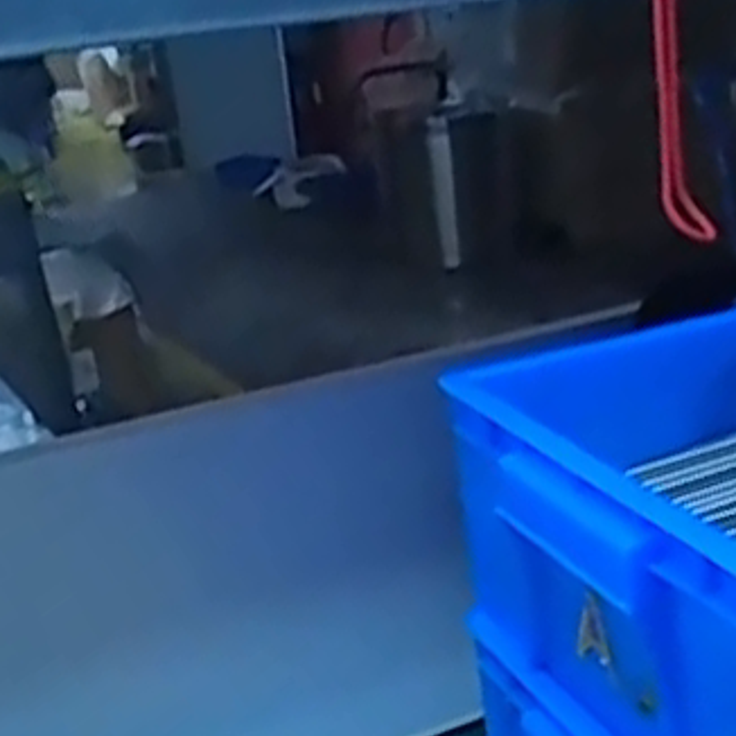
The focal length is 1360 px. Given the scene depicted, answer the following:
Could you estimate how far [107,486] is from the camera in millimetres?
830

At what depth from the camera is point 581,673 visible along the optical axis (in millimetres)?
557

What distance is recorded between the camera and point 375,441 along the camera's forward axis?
76.4 cm

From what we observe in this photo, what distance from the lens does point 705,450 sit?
642mm

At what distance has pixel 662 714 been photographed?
0.49 meters

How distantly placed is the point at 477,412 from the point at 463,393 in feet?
0.06

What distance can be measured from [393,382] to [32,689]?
1.050ft

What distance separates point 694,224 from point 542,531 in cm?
15.4

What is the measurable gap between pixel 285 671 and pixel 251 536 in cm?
9.3

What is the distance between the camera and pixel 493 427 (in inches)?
22.31

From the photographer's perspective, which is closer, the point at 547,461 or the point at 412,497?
the point at 547,461

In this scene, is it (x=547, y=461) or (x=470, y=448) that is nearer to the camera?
(x=547, y=461)

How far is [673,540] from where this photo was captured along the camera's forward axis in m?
0.43

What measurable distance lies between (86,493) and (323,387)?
172 mm

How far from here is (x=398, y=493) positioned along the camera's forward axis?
77.7 centimetres

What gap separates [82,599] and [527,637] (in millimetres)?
355

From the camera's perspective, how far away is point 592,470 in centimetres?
48.2

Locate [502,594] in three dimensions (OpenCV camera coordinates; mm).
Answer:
(61, 103, 607)

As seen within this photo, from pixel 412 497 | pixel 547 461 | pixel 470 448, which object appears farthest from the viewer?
pixel 412 497

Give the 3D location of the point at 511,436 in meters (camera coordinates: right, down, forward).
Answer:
(0.058, 0.028, 0.545)

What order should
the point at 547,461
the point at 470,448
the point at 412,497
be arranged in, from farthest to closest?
the point at 412,497, the point at 470,448, the point at 547,461

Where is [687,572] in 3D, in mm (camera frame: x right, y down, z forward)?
(104, 66, 432)
